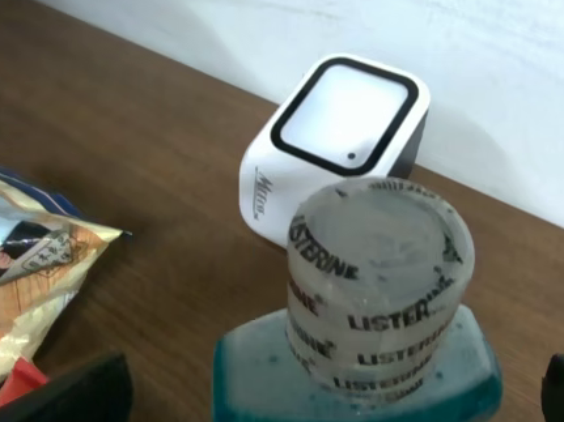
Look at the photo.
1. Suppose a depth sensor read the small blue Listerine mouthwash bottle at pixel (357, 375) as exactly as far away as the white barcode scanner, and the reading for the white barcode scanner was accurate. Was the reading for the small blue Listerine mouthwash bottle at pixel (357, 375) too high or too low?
too high
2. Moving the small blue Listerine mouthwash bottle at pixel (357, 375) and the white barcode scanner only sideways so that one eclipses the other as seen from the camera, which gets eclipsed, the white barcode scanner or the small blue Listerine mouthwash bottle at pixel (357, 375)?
the white barcode scanner
